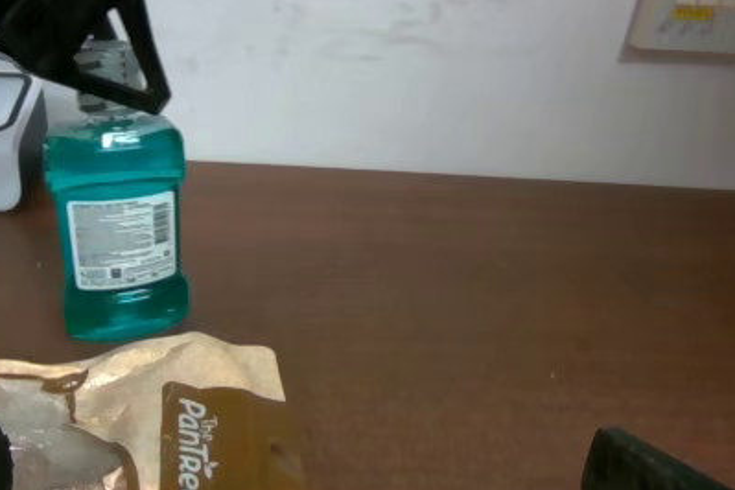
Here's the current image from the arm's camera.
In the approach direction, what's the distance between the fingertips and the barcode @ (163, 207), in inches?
9.6
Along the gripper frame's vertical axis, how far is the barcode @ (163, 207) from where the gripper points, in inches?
2.2 down
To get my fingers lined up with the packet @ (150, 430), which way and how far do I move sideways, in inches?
2.7 to the left
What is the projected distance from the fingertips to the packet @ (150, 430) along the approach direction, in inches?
5.6
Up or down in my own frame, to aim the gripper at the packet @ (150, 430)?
down
